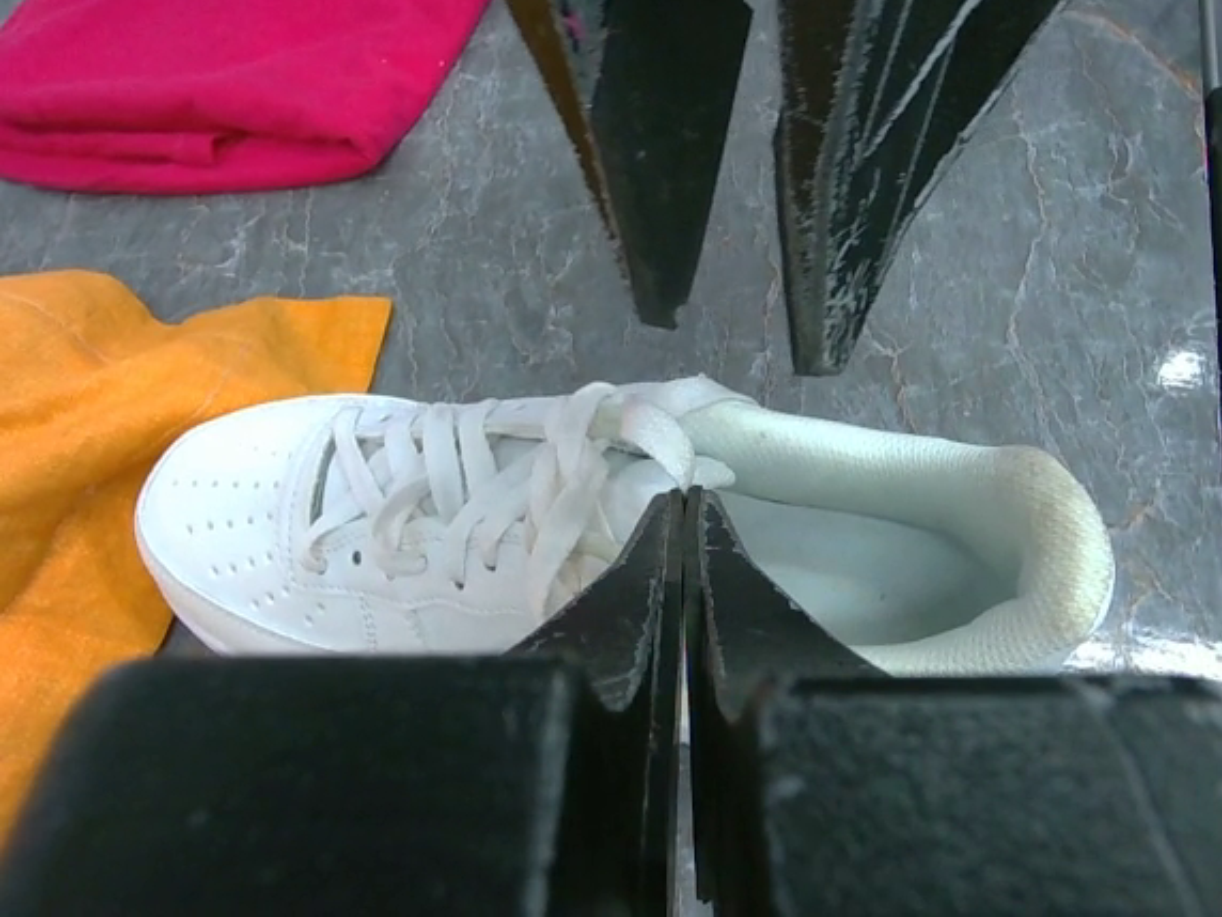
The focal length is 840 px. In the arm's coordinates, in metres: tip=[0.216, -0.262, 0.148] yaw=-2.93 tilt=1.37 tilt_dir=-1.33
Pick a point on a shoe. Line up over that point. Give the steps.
Shoe: pixel (338, 522)
Going straight down, the gripper lands at: (745, 663)
Gap right in the image ≈ -0.102 m
Gap up in the image ≈ 0.024 m
Image right, in the arm's axes = (cos(yaw), sin(yaw)) = (cos(-2.93), sin(-2.93)) = (-0.978, -0.210)
Image up, in the arm's axes = (-sin(yaw), cos(yaw)) = (0.210, -0.978)
Move = gap right × image right + gap up × image up = -0.102 × (-0.978, -0.210) + 0.024 × (0.210, -0.978) = (0.105, -0.002) m
New position = tip + move = (0.216, -0.262) + (0.105, -0.002) = (0.321, -0.264) m
Distance to move = √(0.105² + (-0.002)²) = 0.105 m
Already lined up (within 0.02 m)? 0.105 ≥ 0.02, so no
